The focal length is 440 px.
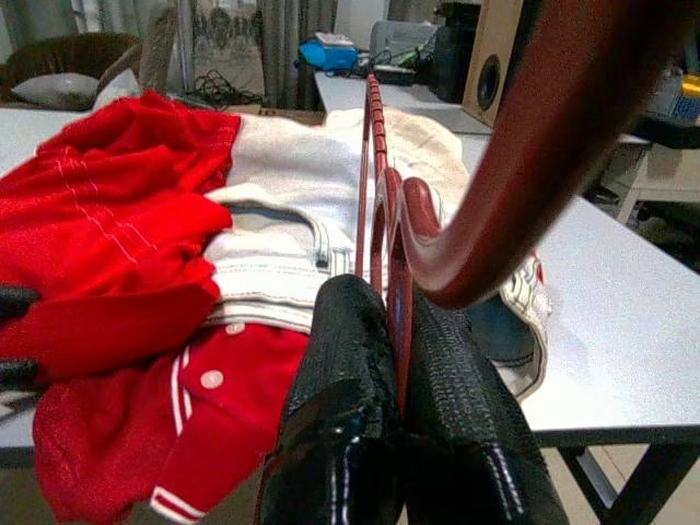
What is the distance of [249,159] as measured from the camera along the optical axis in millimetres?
385

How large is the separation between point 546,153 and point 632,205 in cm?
103.5

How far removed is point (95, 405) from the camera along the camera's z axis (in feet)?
0.688

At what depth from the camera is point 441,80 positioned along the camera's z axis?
110.4 centimetres

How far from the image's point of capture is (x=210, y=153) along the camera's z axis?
38.2 centimetres

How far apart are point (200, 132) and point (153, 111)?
1.67 inches

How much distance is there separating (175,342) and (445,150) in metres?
0.299

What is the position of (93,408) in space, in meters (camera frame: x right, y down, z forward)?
(-0.122, 0.072, 0.209)

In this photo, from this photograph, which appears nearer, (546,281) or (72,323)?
(72,323)

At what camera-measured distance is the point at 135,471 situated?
18.9 cm

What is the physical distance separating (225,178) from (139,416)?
0.233 m

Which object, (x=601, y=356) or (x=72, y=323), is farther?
(x=601, y=356)

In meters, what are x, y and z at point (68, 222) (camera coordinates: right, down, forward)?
(-0.180, -0.022, 0.281)

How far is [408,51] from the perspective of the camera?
51.61 inches

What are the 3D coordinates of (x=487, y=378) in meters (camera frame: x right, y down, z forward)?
(0.019, 0.017, 0.061)

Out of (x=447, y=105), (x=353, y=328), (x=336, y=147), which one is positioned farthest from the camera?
(x=447, y=105)

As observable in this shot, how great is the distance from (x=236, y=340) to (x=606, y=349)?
255 millimetres

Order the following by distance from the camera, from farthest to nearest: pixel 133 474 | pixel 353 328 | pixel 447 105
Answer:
pixel 447 105
pixel 133 474
pixel 353 328

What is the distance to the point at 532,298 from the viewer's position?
0.260 metres

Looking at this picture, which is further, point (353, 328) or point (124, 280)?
point (124, 280)

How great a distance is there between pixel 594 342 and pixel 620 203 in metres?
0.732

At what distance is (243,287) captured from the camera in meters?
0.262

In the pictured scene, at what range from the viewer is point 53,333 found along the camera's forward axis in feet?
0.700
